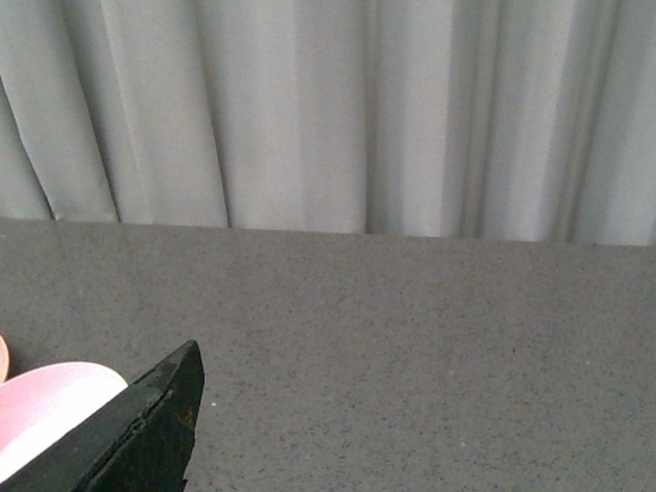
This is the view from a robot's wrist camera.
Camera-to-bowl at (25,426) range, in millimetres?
450mm.

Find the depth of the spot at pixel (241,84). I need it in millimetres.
620mm.

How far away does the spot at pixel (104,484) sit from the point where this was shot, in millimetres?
73mm.

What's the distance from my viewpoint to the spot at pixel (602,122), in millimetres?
627mm.

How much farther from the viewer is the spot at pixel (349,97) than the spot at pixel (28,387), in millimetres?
162mm.

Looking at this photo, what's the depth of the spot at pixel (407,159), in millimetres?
659mm.

